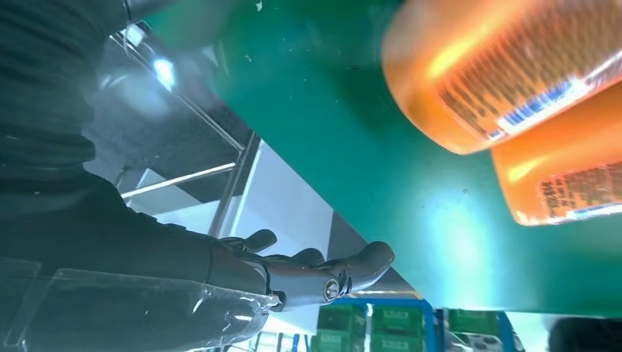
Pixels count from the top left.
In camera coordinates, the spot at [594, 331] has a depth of 56 centimeters.
